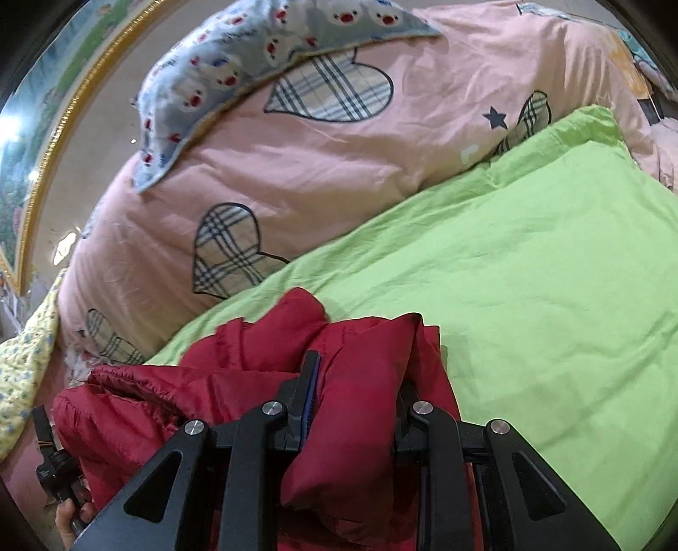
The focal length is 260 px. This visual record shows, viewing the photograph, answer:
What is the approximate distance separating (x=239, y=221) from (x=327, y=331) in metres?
0.226

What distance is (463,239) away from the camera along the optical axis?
303 millimetres

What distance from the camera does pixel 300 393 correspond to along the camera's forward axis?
87mm

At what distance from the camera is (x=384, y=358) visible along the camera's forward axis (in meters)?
0.097

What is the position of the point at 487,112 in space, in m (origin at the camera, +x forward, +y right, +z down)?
(0.300, 0.230, -0.281)

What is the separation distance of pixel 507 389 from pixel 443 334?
3.40 inches

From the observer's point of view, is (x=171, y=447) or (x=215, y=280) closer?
(x=171, y=447)

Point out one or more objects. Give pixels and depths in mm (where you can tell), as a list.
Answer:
- green sheet (530, 276): 218 mm
- blue patterned pillow (263, 47)

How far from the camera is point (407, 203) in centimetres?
37.1

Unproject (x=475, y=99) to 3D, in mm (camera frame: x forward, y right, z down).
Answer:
(297, 211, -302)

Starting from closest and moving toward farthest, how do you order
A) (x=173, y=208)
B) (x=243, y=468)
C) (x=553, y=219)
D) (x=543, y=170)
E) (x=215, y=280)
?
(x=243, y=468), (x=553, y=219), (x=543, y=170), (x=173, y=208), (x=215, y=280)

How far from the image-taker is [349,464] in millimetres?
62

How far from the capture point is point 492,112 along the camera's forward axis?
0.977ft

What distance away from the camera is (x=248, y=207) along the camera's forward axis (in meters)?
0.369

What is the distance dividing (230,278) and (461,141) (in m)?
0.448

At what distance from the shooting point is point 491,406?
0.551 feet

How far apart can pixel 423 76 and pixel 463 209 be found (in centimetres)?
22.8

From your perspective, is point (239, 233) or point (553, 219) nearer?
point (553, 219)
